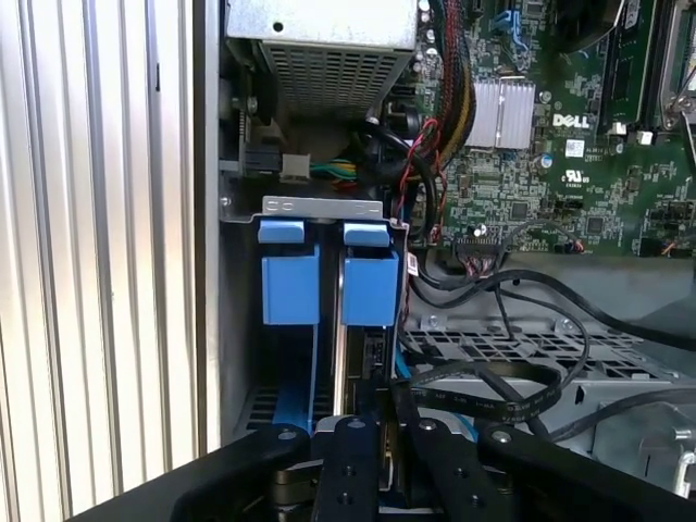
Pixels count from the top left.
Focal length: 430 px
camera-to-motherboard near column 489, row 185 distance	30.0 cm
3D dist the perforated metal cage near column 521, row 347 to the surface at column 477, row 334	3.2 cm
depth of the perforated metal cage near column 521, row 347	29.0 cm
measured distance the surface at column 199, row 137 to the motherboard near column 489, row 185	21.8 cm
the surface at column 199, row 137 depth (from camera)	14.0 cm
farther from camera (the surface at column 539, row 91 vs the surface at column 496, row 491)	The surface at column 539, row 91
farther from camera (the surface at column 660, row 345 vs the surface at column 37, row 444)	The surface at column 37, row 444
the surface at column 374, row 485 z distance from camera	8.0 cm
